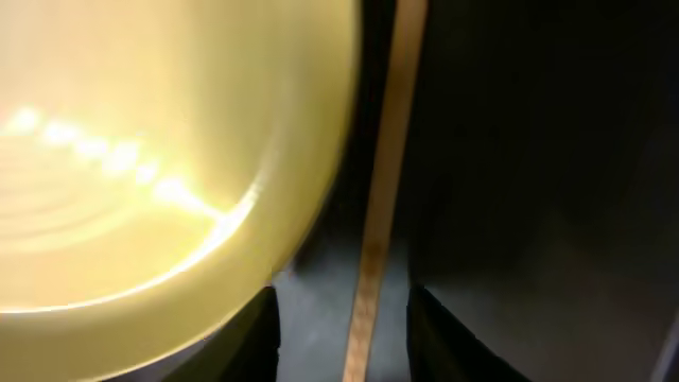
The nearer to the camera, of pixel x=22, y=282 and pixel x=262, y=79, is pixel x=262, y=79.
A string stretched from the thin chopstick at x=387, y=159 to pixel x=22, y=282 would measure 122 mm.
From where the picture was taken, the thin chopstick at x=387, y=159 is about 93 mm away.
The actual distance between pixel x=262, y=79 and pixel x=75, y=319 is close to 96 mm.
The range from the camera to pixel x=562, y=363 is 101 mm.
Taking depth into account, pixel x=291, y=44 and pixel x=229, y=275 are 65 mm apart.
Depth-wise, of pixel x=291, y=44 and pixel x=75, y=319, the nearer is pixel x=291, y=44.
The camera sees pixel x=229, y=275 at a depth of 98 mm.
